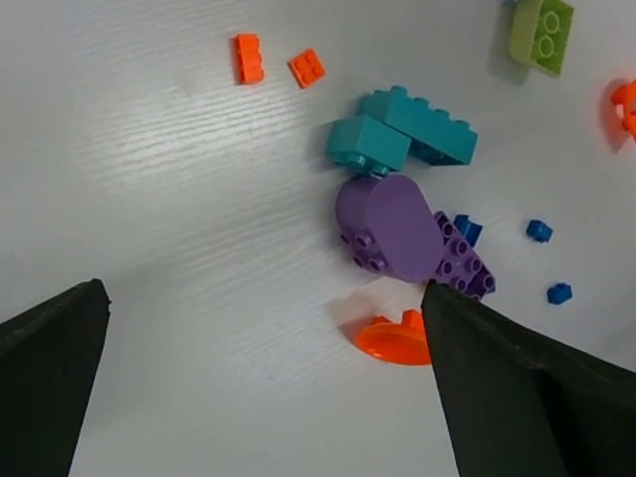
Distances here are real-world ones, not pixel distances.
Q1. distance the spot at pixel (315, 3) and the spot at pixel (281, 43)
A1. Close to 3.1 cm.

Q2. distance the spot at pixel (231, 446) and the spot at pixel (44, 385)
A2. Close to 20.4 cm.

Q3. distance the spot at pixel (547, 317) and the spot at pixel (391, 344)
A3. Close to 14.8 cm.

